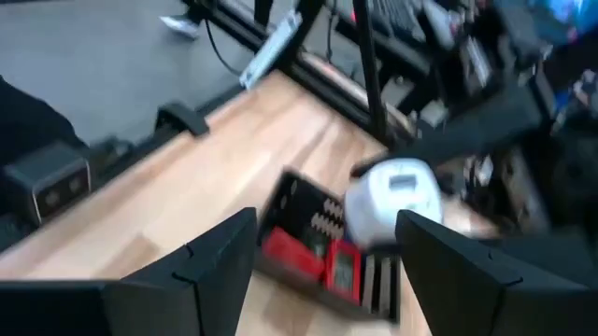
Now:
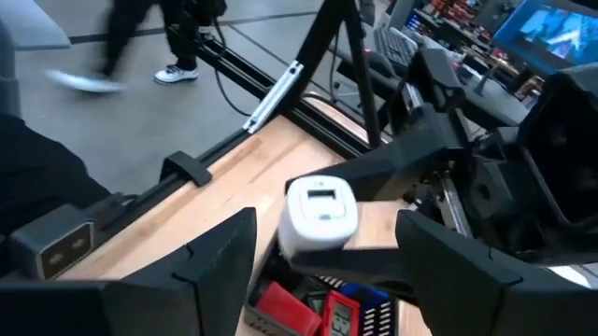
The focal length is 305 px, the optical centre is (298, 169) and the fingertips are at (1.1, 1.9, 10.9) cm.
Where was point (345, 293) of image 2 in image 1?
[347, 242]
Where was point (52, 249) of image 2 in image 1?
[48, 191]
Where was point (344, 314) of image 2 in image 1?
[346, 260]
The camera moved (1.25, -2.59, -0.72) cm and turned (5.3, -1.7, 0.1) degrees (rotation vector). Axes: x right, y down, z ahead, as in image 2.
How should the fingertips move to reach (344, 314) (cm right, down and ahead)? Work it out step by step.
Same point in image 1: (346, 260)
Lens distortion: small
Corrected for the turn = (346, 260) rotated by (-5.3, 1.7, -0.1) degrees = (357, 292)
Disparity in y = 292 - 314 = -22 px
Pixels from centre = 292 - 169 = 123 px
Depth = (focal length * move down - pixels from centre * move ahead) / disparity = (305 * (-2.59) - 123 * (-0.72)) / (-22) = (-789.95 - (-88.56)) / (-22) = -701.39 / (-22) = 31.9 cm
Right of the camera = (x - centre x) * depth / focal length = (344 - 298) * 31.9 / 305 = 4.8 cm
Down from the camera = (y - centre y) * depth / focal length = (314 - 169) * 31.9 / 305 = 15.2 cm
Offset = (right, down, depth) - fingertips = (4.8, 15.2, 31.9) - (1.1, 1.9, 10.9) = (3.7, 13.3, 21.0) cm
Would closing now pinch that exact spot? no
